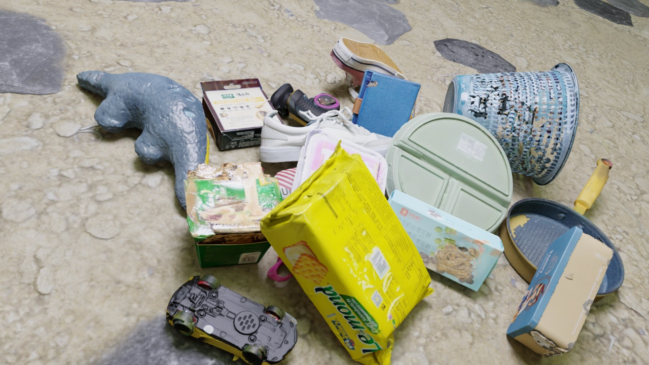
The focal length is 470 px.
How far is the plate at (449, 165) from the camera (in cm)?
75.2
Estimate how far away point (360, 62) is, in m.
0.943
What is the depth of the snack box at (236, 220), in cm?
60.0
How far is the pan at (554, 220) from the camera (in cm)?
80.8
